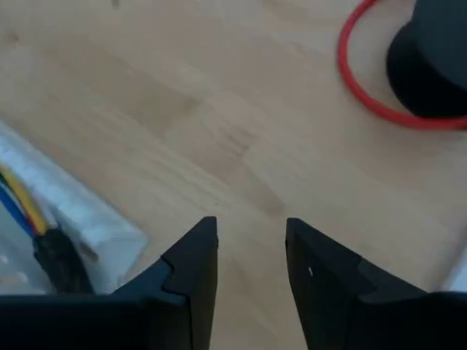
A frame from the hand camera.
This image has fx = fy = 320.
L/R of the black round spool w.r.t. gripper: Right
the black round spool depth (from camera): 12.0 cm
